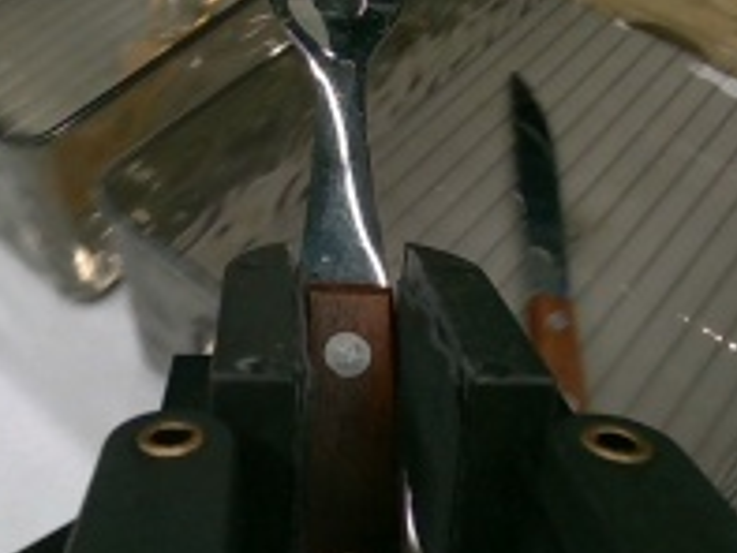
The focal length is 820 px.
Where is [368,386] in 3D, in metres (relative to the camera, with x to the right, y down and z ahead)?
(0.000, 0.012, 0.089)

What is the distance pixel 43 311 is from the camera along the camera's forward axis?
0.247m

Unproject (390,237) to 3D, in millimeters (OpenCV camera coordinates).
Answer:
(6, -13, 272)

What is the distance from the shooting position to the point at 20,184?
0.678 feet

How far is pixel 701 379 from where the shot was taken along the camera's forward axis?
25.7 centimetres

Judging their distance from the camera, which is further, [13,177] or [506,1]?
[506,1]

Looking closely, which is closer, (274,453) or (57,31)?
(274,453)

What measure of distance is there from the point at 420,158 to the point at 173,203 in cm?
11.1

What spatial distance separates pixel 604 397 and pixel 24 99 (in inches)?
9.12

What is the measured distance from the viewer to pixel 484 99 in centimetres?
31.4

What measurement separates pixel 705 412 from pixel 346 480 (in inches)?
7.65

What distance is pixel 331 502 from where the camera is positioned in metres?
0.083

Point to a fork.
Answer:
[334,42]

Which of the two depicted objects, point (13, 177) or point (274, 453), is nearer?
point (274, 453)

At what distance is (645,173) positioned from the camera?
302 millimetres

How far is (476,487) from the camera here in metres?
0.073

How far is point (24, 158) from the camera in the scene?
0.629 ft

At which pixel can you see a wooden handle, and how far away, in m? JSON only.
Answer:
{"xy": [555, 334], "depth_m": 0.254}

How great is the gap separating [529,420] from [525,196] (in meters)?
0.223
